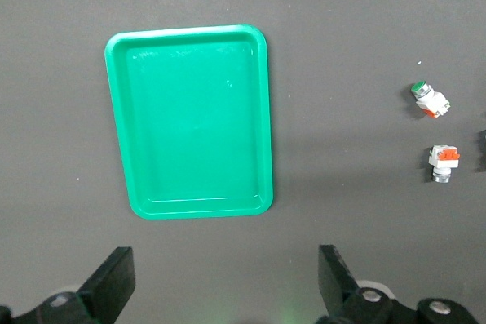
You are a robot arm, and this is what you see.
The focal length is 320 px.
**Question:** Along the approach vector, what's the offset from the TCP to the green tray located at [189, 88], in inches?
**Answer:** 15.7 in

**Question:** How far laterally do the gripper fingers have to travel to be aligned with the green tray, in inches?
**Answer:** 3.6 in left

